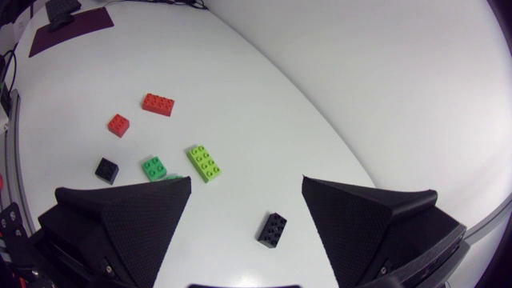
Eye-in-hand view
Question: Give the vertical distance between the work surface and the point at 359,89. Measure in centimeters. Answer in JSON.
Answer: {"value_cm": 18.2}

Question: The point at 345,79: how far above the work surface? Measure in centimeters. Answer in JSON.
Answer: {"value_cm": 16.7}

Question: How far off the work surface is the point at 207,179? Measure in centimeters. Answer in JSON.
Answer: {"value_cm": 1.6}

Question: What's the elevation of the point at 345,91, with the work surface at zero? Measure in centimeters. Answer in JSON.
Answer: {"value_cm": 13.5}

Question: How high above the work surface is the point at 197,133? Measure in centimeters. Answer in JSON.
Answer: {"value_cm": 0.0}

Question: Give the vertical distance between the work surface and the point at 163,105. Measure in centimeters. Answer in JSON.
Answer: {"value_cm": 2.1}

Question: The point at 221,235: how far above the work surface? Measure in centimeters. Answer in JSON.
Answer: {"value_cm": 0.0}

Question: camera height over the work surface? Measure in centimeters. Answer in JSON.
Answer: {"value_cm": 30.2}

